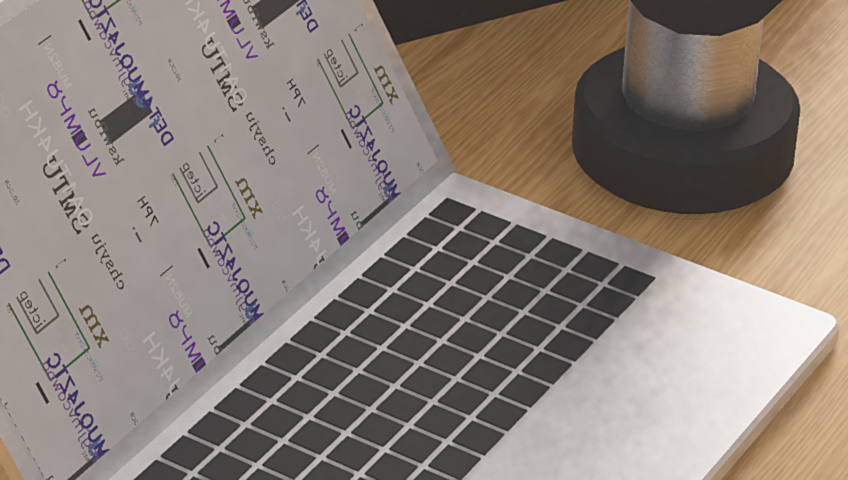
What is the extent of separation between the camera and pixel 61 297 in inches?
47.13

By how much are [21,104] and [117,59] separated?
59 mm

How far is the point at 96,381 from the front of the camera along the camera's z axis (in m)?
1.20

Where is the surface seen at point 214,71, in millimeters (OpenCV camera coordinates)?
(-92, -74, 1281)

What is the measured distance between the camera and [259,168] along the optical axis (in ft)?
4.24

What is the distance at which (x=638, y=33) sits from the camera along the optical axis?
1369mm

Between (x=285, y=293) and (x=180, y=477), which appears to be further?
(x=285, y=293)

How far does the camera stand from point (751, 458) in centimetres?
124.2

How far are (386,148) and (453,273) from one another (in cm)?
7.3

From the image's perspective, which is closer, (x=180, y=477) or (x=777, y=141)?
(x=180, y=477)

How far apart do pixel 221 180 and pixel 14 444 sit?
0.553 feet

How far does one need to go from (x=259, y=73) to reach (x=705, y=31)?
0.671 ft

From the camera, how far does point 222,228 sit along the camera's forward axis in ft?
4.17

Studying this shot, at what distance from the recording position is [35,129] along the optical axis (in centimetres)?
120.1

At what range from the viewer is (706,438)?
48.56 inches

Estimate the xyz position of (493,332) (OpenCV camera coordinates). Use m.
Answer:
(0.031, 0.041, 1.287)

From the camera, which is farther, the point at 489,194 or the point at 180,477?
the point at 489,194

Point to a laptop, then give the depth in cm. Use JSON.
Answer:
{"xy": [329, 275], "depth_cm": 131.5}
